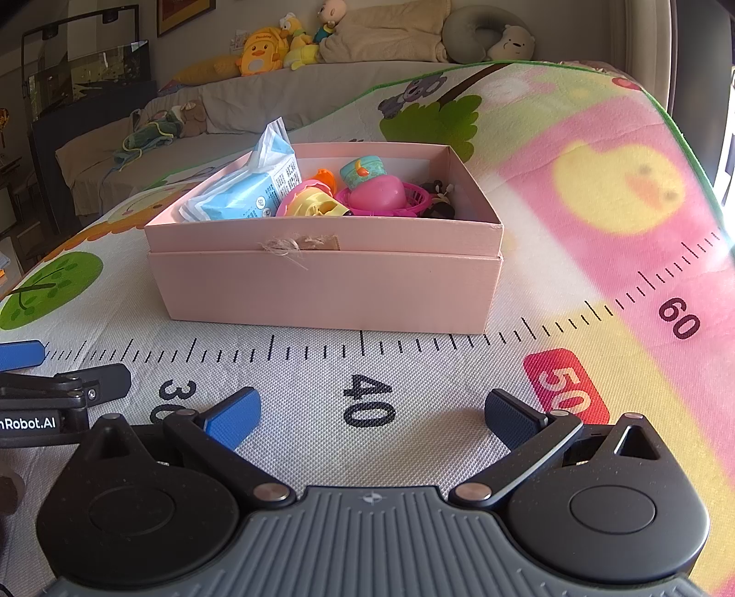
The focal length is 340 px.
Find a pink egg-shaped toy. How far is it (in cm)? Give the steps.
Location: (381, 194)
Opposite edges: (350, 192), (405, 192)
Apparent span = 405 - 350 = 55 px
Physical span ~ 4.7 cm
Distance = focal length * physical span / apparent span = 340 * 4.7 / 55 = 29.1 cm
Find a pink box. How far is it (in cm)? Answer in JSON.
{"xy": [396, 274], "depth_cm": 16.9}
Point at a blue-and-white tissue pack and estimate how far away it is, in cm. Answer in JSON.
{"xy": [251, 191], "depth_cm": 22.0}
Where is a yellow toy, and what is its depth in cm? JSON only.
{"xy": [264, 53], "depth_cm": 119.8}
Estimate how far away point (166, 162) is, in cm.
102.7
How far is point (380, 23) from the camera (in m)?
0.931
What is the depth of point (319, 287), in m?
0.176
